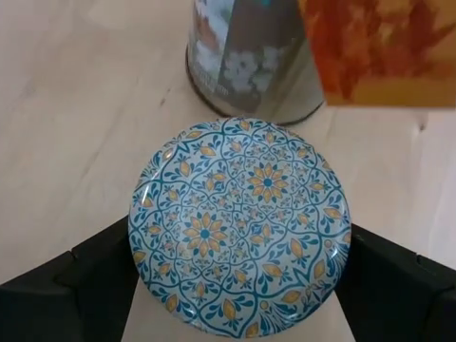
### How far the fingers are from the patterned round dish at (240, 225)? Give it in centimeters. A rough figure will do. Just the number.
3

